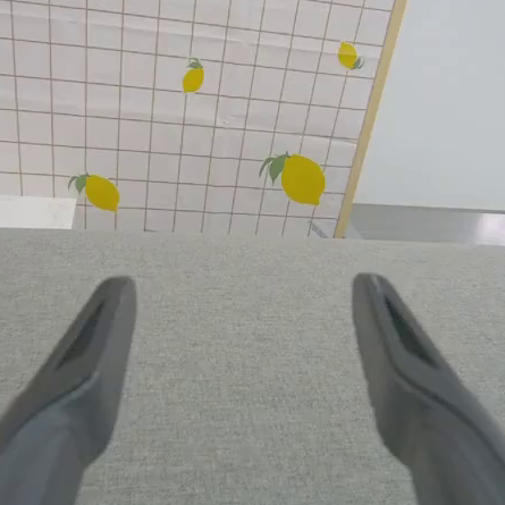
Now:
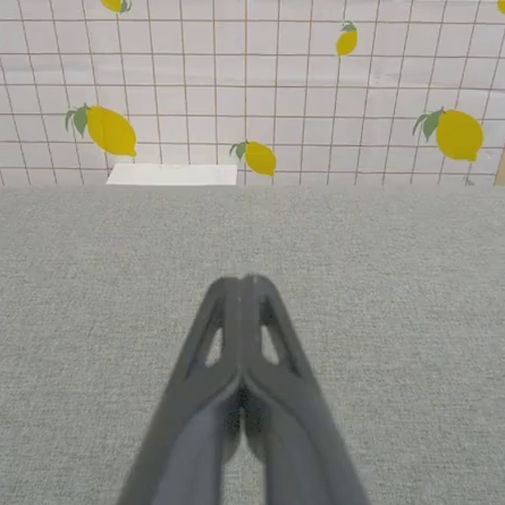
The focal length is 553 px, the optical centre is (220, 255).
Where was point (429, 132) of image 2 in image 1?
[275, 175]
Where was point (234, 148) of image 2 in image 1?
[73, 180]
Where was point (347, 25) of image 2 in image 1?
[194, 62]
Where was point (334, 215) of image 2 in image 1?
[147, 271]
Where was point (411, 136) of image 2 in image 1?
[257, 178]
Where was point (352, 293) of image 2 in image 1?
[149, 375]
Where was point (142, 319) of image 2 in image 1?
out of view
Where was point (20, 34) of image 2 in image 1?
out of view
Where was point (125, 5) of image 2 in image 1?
out of view
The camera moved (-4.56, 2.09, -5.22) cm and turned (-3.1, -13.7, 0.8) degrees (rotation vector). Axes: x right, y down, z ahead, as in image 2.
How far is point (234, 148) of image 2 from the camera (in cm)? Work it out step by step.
Match in image 1: (73, 180)
Lens distortion: small
Corrected for the turn = (73, 180) rotated by (3.1, 13.7, -0.8) degrees = (207, 153)
Disparity in x = 207 − 234 = -27 px
Pixels from centre = 207 − 220 = -13 px
Depth = (focal length × move right − pixels from centre × move ahead) / disparity = (553 × (-4.56) − (-13) × (-5.22)) / (-27) = (-2521.68 − 67.86) / (-27) = -2589.54 / (-27) = 95.9 cm
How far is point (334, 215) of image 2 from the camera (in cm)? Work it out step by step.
Match in image 1: (147, 271)
Lens distortion: small
Corrected for the turn = (147, 271) rotated by (3.1, 13.7, -0.8) degrees = (280, 241)
Disparity in x = 280 − 334 = -54 px
Pixels from centre = 280 − 220 = 60 px
Depth = (focal length × move right − pixels from centre × move ahead) / disparity = (553 × (-4.56) − 60 × (-5.22)) / (-54) = (-2521.68 − (-313.2)) / (-54) = -2208.48 / (-54) = 40.9 cm
